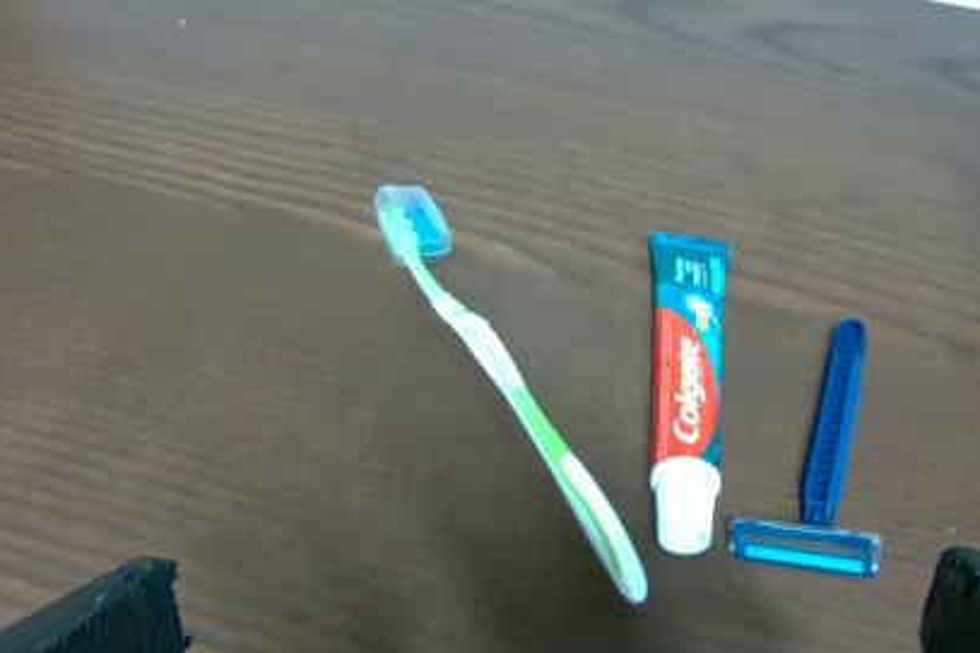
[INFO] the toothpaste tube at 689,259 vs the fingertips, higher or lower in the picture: higher
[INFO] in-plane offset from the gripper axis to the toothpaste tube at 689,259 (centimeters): right by 6.2 and down by 4.6
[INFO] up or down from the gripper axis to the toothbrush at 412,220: down
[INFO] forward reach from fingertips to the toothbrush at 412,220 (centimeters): 23.3
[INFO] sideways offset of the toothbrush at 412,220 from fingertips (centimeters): left by 5.1
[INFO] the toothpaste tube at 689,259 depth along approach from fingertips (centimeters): 22.6
